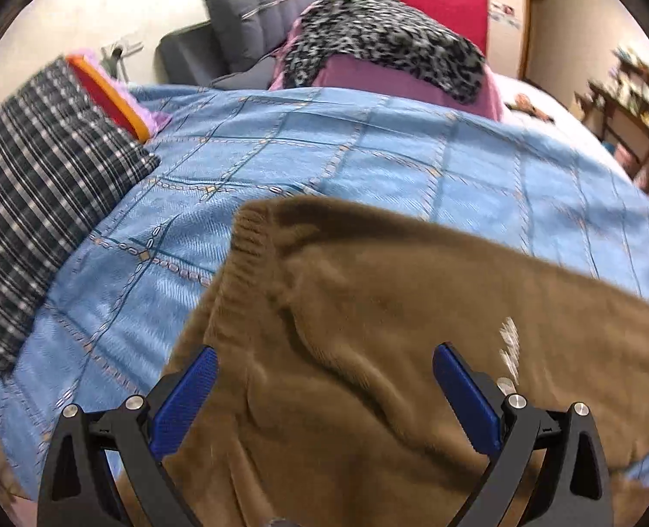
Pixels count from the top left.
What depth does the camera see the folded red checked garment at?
I can't answer that: there isn't a folded red checked garment in the photo.
What's the distance from my viewpoint to the spot at pixel (273, 159)?
342 millimetres.
From the camera's viewpoint, is the spot at pixel (288, 47) closer in than the spot at pixel (341, 251)? True or false?
False.
Give the pixel coordinates of the waistband.
(237, 279)
